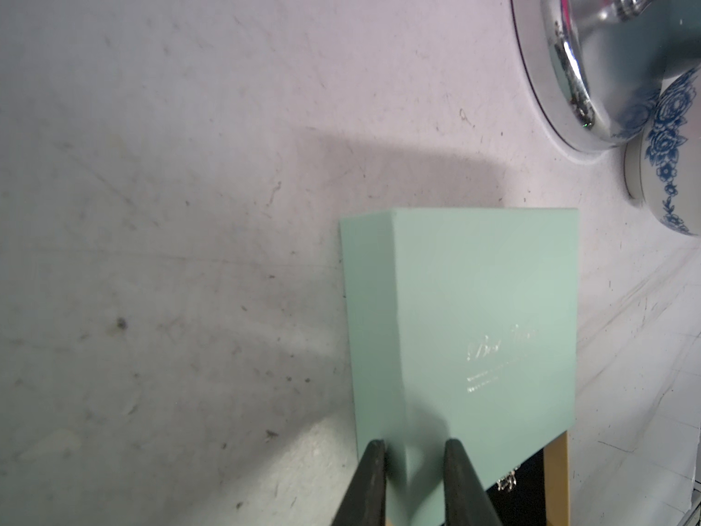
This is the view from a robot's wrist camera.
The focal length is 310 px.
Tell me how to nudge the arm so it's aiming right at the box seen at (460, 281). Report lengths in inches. right: 0.7 inches, up: 1.8 inches
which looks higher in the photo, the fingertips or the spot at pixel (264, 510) the fingertips
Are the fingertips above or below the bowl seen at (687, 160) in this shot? below
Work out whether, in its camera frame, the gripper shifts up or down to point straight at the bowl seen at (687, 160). up
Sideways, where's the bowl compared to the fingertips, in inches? right: 6.9 inches
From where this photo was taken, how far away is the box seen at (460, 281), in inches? about 3.6 inches
